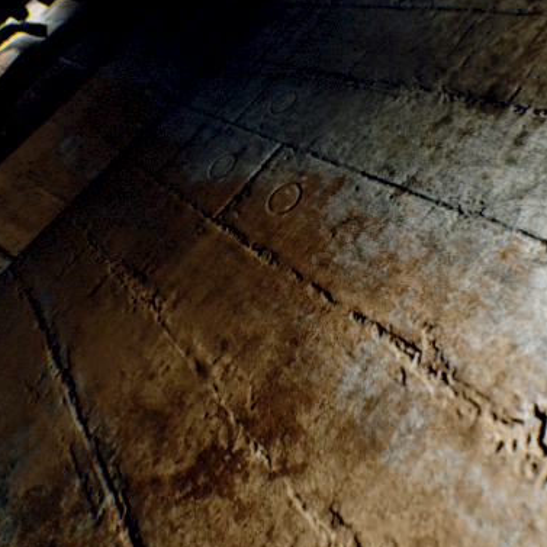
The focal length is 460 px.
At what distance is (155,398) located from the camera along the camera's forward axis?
125cm

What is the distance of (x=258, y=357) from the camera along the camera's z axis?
1134 mm

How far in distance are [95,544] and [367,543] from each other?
633 millimetres

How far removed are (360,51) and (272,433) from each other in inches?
50.3

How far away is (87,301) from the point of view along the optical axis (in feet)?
5.36

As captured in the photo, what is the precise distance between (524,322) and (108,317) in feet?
3.92

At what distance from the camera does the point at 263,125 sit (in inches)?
64.4

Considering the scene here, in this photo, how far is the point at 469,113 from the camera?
45.2 inches

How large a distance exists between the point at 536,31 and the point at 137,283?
1.40 m

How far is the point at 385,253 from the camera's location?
1081 mm

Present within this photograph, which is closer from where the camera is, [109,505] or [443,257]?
[443,257]

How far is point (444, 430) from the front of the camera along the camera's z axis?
0.83 m

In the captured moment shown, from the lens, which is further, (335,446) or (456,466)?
(335,446)

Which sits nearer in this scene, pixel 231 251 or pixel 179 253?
pixel 231 251

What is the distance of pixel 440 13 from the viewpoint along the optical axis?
140 centimetres

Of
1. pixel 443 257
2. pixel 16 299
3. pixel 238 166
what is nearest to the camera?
pixel 443 257

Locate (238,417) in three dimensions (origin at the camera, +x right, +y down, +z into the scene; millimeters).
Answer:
(-70, 309, 1084)

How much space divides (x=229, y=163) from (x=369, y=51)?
0.63 m

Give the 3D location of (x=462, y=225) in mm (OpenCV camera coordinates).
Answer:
(427, -110, 1004)

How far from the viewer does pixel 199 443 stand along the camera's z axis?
3.63 ft

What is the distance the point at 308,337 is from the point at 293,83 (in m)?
1.04

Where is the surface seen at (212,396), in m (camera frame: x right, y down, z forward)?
(-0.14, 0.28, 1.15)

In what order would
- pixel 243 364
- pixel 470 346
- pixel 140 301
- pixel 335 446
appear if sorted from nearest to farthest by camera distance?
pixel 470 346
pixel 335 446
pixel 243 364
pixel 140 301
